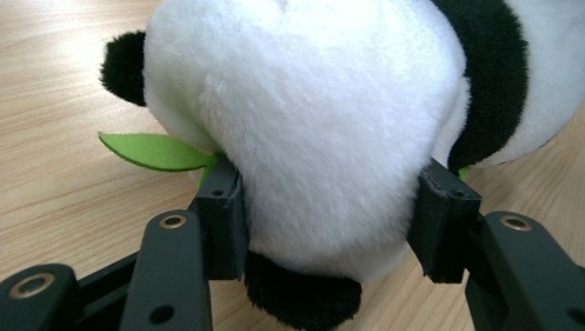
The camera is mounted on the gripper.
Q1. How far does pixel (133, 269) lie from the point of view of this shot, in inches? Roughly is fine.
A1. 3 inches.

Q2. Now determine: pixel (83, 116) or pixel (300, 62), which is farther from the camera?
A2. Pixel (83, 116).

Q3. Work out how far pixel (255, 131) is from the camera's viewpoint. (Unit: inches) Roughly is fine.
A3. 3 inches.

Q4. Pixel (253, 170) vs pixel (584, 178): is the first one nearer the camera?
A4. Yes.

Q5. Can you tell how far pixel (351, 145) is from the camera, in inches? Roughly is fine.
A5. 3 inches.

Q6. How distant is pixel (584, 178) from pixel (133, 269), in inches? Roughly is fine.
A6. 13 inches.

